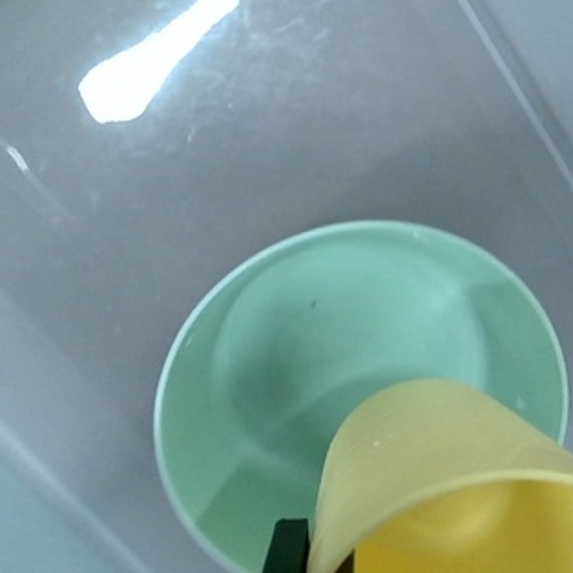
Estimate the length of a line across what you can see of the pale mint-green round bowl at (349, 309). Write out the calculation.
Actual size ≈ 12.6 cm
Edge pixels: (157, 459), (530, 292)
Apparent size = √((530 − 157)² + (459 − 292)²) = 409 px
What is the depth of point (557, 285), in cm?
25.5
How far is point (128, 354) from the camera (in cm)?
24.3
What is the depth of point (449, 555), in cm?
21.4
